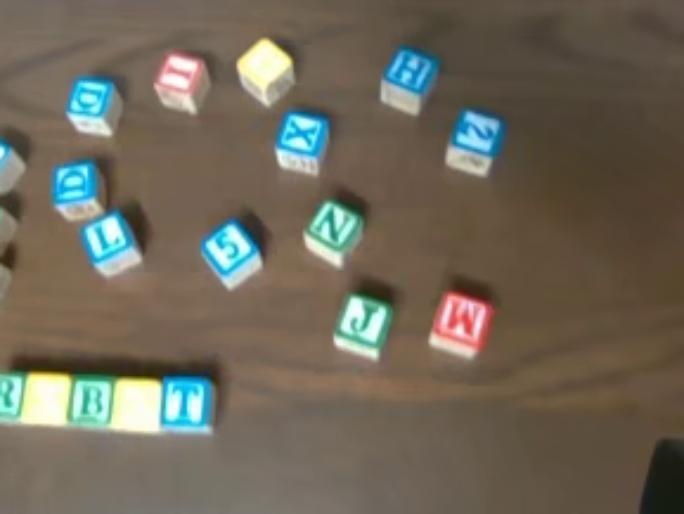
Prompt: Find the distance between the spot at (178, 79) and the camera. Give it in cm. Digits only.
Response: 54.7

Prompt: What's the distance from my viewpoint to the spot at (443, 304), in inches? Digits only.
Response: 19.5

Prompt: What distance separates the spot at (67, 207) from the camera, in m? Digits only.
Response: 0.524

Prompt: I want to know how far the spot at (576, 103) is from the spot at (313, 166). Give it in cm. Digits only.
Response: 19.2

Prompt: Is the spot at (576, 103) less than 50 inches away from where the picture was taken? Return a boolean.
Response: true

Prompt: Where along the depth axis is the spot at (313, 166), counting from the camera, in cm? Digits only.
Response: 54.1

